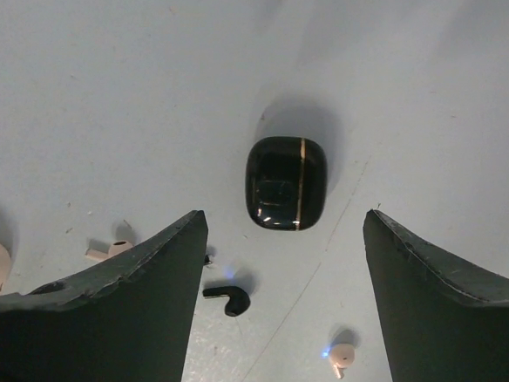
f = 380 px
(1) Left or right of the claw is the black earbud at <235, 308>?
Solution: left
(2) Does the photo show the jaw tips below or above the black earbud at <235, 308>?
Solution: above
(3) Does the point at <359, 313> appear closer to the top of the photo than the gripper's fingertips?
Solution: no
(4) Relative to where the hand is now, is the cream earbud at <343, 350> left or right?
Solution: right
